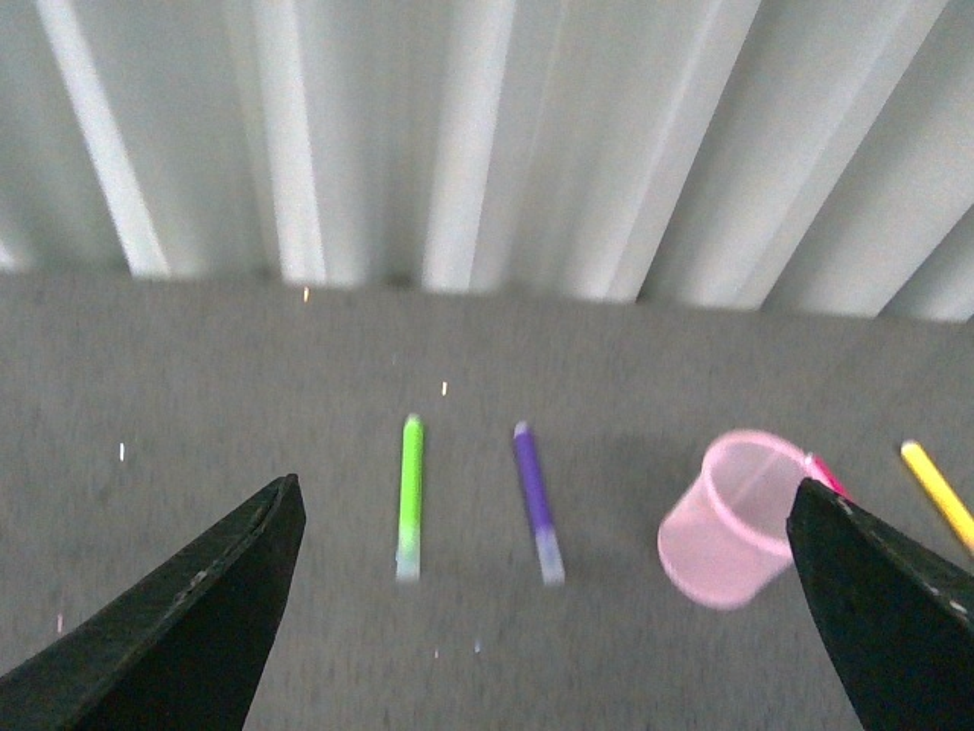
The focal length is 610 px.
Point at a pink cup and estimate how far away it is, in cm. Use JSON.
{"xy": [722, 541], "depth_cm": 38.3}
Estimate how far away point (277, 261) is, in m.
0.619
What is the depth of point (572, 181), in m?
0.606
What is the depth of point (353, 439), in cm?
49.0
